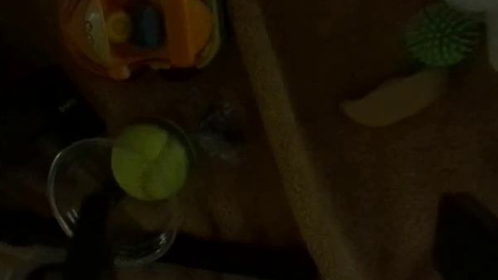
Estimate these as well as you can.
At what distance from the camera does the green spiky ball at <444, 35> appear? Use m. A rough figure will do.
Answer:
0.35 m
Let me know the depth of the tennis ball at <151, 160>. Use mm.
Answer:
451 mm
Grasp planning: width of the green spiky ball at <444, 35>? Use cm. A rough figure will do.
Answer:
4 cm
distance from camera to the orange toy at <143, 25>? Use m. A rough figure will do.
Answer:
0.40 m
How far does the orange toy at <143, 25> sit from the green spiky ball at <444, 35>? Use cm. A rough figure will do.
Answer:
18 cm
